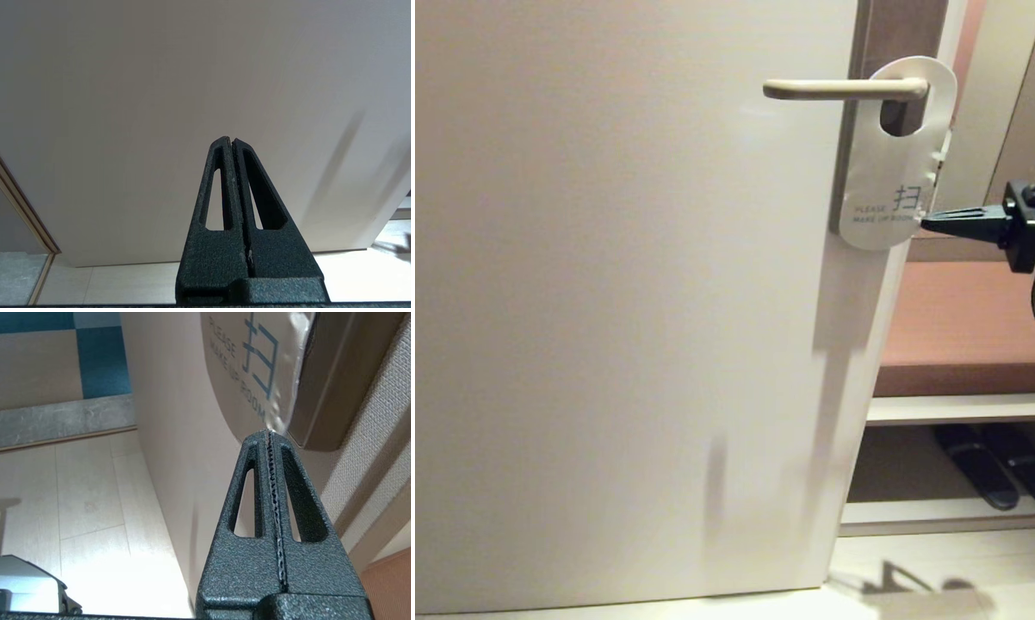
| distance camera to the surface at (44, 453) (cm) | 129.7 |
| the surface at (154, 362)-the surface at (383, 383) closer to camera | surface at (383, 383) |
| the surface at (401, 438) camera distance (cm) | 12.4 |
| the surface at (358, 449) distance from viewpoint (cm) | 14.0 |
